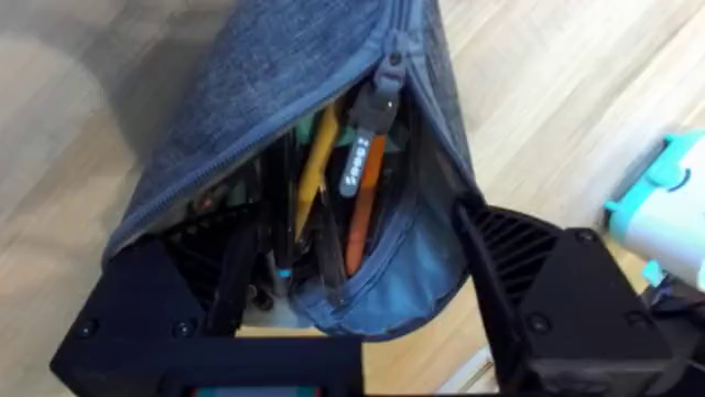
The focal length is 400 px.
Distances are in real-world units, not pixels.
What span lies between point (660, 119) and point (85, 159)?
451mm

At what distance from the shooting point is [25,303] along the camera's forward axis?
0.702ft

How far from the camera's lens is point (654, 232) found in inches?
13.48

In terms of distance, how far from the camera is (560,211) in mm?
362

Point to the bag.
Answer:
(297, 121)

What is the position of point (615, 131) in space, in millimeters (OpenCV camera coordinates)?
(225, -53, 351)

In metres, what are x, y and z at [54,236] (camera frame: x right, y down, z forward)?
(-0.156, 0.022, 0.207)

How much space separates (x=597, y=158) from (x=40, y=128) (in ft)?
1.301

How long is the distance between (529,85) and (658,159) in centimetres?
18.3

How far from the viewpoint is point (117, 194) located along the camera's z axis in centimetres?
21.2

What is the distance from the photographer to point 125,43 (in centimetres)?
18.8

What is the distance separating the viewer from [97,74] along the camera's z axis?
0.189 metres

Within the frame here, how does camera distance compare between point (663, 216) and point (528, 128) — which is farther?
point (663, 216)

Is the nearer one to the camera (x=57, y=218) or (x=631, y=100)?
(x=57, y=218)

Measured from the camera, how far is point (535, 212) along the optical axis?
350 mm

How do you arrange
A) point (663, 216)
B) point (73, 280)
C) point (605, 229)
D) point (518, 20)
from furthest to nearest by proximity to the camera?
point (605, 229), point (663, 216), point (518, 20), point (73, 280)

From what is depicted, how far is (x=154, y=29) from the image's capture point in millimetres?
191

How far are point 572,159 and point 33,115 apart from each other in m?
0.367
